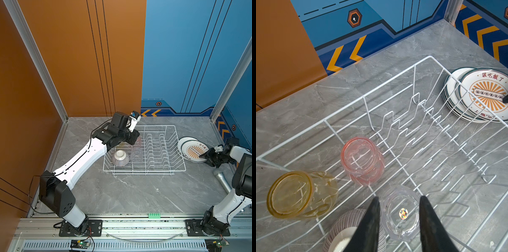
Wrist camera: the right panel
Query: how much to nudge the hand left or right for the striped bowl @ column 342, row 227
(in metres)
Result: left by 0.098 m
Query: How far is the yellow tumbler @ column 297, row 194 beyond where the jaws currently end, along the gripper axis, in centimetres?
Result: 8.8 cm
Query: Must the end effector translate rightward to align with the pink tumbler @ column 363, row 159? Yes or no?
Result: no
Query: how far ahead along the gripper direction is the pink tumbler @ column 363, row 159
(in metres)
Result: 0.130 m
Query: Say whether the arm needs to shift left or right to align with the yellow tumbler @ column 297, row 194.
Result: left
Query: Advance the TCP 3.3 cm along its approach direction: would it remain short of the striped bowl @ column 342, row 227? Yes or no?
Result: yes
